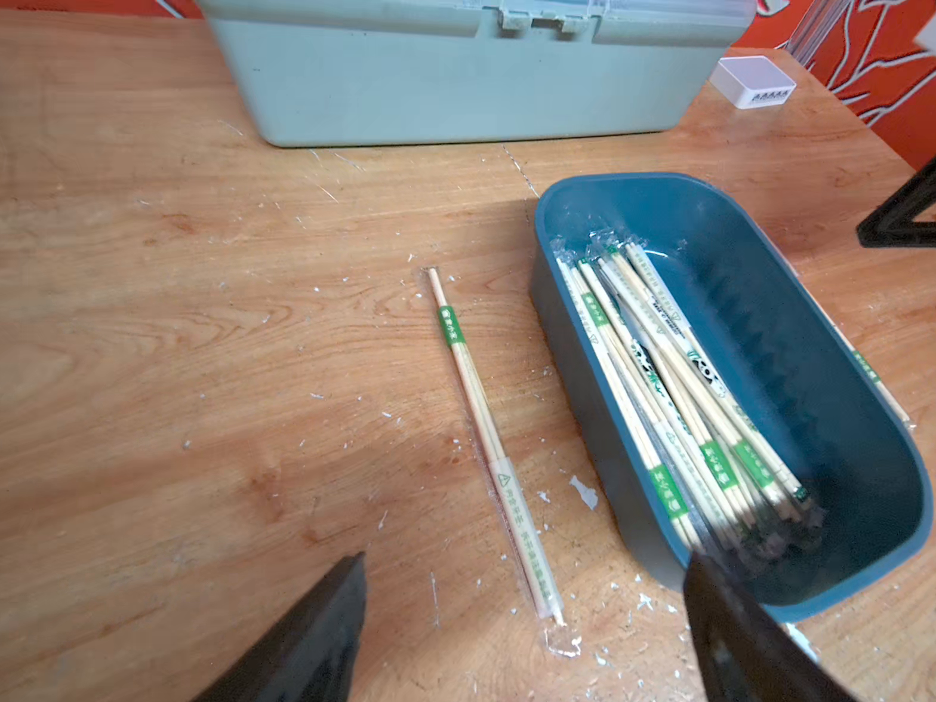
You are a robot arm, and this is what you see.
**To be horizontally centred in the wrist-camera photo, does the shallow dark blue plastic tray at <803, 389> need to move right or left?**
Left.

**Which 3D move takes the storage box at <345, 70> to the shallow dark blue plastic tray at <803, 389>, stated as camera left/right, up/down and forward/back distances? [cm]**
Right: 30.1 cm; down: 19.8 cm; back: 0.4 cm.

